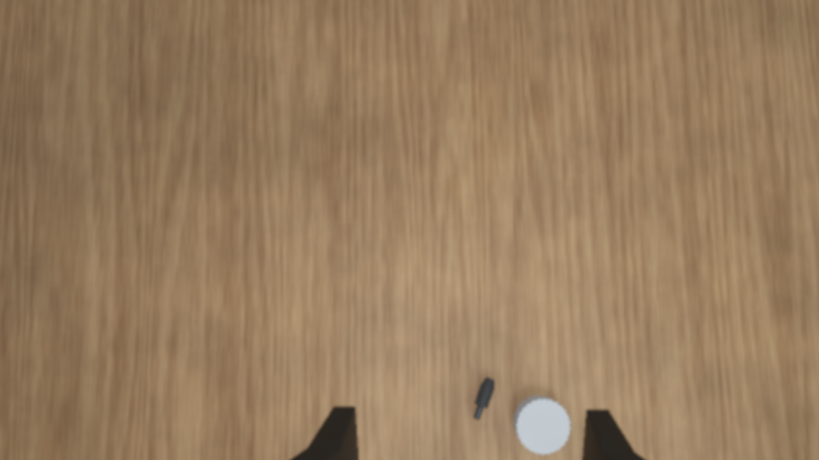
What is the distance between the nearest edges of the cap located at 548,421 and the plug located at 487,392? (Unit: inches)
0.9 in
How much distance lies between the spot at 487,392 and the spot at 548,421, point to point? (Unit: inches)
2.0 in
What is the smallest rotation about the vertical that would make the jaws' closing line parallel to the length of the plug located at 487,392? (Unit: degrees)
71 degrees
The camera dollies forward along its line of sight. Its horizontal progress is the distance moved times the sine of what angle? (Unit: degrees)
10 degrees
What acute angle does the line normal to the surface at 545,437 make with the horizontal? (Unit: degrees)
90 degrees
